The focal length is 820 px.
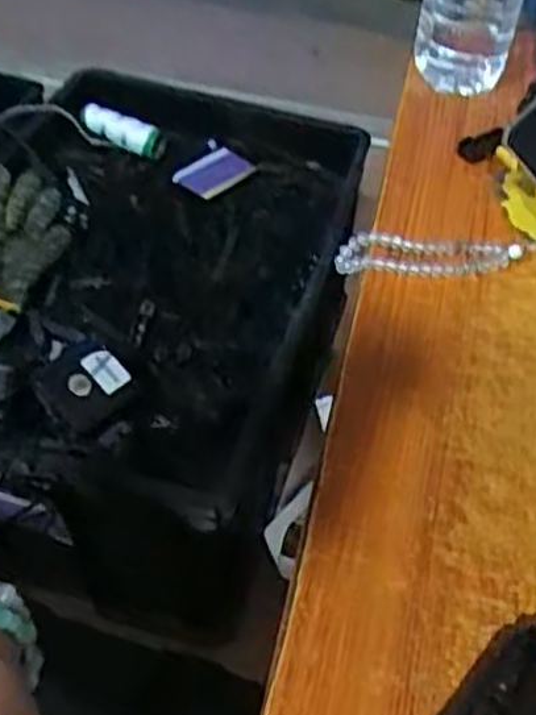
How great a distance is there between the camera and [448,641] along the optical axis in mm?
337

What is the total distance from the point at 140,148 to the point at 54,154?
0.108m

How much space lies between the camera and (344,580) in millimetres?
354

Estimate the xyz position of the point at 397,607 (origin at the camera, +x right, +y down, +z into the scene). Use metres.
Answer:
(0.055, 0.105, 0.345)

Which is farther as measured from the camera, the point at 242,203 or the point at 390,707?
the point at 242,203

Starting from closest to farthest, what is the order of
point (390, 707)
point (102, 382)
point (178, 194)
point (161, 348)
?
point (390, 707) < point (102, 382) < point (161, 348) < point (178, 194)

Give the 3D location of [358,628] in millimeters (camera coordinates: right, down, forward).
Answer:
(38, 112, 339)

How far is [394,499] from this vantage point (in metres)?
0.378

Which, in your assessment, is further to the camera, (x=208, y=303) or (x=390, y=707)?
(x=208, y=303)

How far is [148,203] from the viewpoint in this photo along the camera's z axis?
3.472ft

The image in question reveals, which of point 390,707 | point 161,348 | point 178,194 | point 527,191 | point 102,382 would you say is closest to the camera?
point 390,707

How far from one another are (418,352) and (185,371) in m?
0.435

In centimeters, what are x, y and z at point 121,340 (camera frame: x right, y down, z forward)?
(-15.2, -1.8, 88.0)

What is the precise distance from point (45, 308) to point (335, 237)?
36.0cm

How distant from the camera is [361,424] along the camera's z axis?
407 millimetres

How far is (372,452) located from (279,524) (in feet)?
1.125

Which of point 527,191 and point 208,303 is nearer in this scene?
point 527,191

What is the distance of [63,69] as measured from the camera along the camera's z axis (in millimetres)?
1644

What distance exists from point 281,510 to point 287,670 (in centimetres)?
40.2

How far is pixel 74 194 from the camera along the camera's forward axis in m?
1.033

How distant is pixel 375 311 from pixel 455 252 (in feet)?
0.225

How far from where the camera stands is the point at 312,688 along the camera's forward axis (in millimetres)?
325

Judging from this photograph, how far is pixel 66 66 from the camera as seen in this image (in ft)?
5.401
